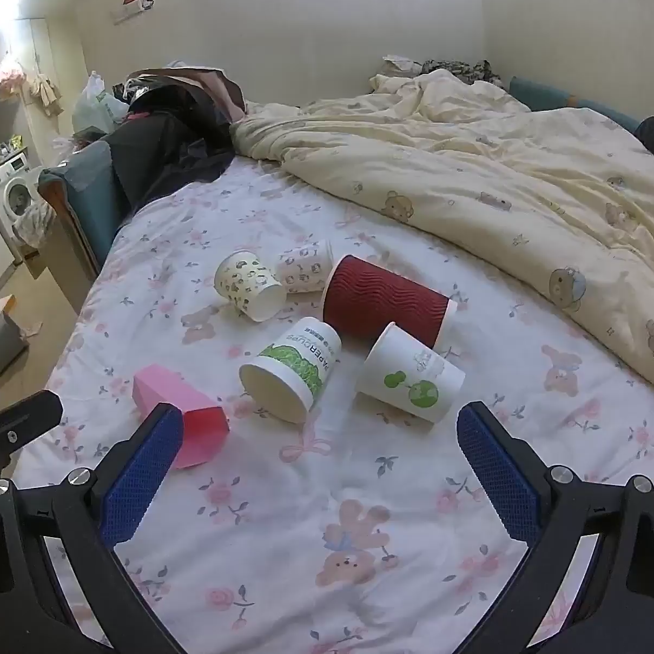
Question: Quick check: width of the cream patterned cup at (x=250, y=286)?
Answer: 2.4in

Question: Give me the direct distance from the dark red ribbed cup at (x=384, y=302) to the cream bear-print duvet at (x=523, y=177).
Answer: 16.6in

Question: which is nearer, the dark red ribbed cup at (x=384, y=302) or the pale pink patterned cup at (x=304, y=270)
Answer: The dark red ribbed cup

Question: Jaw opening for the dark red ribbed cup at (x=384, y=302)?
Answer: 2.8in

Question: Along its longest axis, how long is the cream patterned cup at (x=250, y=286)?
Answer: 3.6in

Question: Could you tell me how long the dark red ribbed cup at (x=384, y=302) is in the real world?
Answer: 4.6in

